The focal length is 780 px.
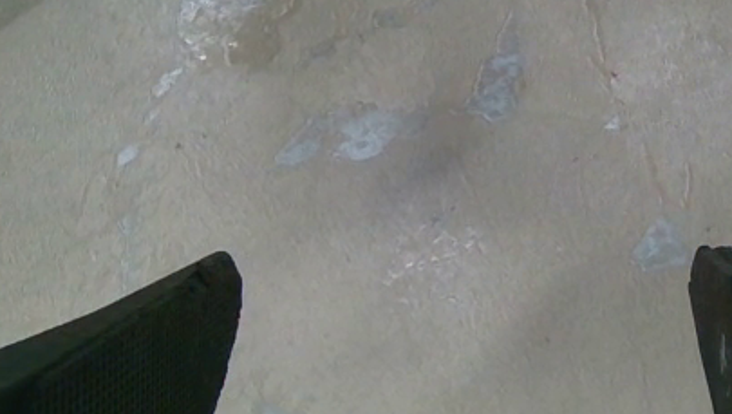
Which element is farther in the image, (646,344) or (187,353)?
(646,344)

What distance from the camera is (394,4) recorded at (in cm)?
19.4

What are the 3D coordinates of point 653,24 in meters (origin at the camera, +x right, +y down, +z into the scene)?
(0.075, -0.048, 0.193)

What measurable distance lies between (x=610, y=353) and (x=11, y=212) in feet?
0.555

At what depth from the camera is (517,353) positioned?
23.3 cm

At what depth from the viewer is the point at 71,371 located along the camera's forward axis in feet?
0.316

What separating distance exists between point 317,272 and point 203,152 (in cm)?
4.5

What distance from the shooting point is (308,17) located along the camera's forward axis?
196mm

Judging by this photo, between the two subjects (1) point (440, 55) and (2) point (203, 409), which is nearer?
(2) point (203, 409)

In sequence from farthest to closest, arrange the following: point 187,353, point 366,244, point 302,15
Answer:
point 366,244 → point 302,15 → point 187,353

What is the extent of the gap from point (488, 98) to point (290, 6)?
55 mm

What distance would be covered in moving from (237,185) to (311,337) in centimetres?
5.0

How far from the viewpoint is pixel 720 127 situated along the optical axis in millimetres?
203

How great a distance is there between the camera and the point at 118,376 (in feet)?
0.350

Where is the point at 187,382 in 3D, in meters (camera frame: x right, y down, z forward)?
(-0.026, 0.026, 0.128)

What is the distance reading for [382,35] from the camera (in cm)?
19.7

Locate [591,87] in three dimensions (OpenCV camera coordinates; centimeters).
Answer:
(6.0, -3.2, 20.0)

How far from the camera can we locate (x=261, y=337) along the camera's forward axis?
0.762ft

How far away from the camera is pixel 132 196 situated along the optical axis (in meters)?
0.217

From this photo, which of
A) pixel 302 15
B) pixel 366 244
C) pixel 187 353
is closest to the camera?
pixel 187 353

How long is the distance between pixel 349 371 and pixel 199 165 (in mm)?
74

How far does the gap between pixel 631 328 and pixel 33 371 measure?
178 mm

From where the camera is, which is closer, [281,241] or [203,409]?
[203,409]
